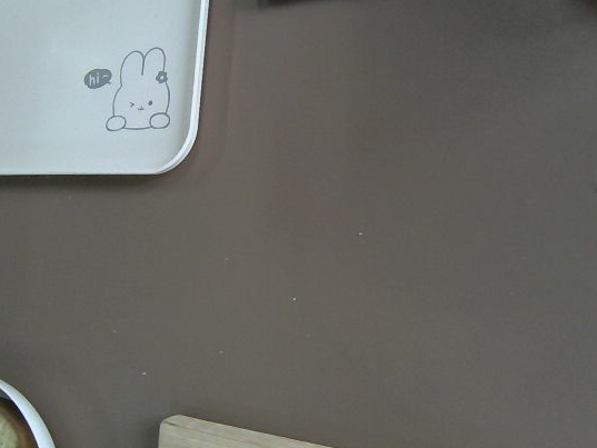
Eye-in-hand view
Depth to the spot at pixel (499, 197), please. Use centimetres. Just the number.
28.1
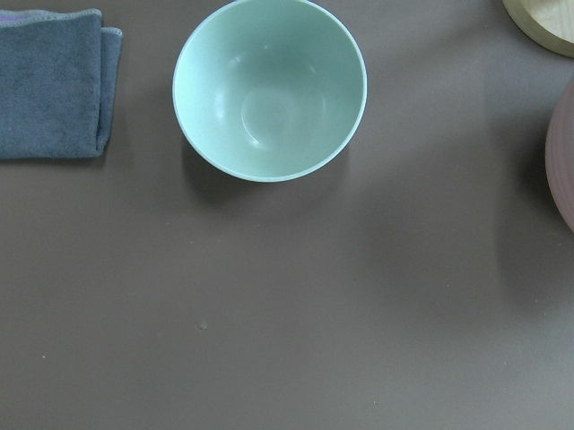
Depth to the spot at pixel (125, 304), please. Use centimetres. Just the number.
33.2
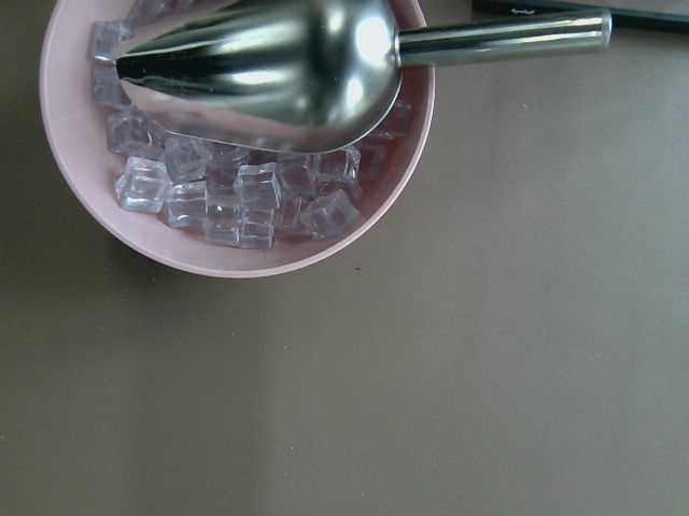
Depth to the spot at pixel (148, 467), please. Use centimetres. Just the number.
34.6
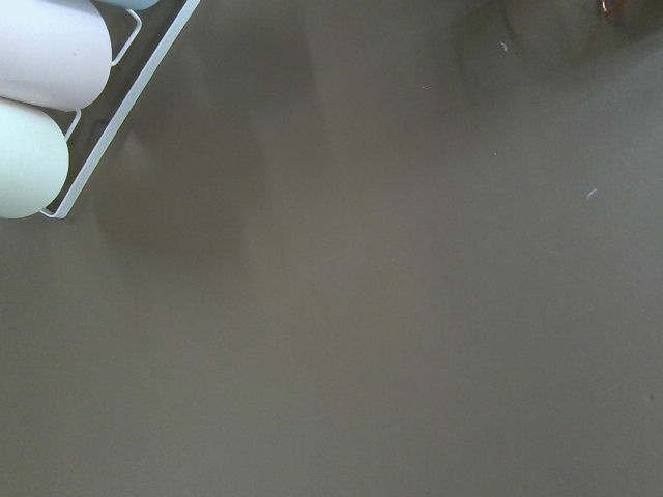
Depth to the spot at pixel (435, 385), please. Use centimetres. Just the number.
38.5
